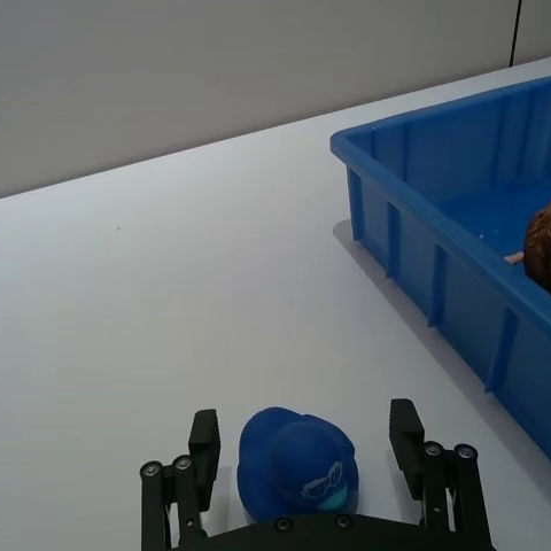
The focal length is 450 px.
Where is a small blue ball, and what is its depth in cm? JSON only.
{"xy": [296, 462], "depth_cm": 13.8}
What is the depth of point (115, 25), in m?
0.394
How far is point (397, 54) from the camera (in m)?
0.498
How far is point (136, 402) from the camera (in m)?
0.204
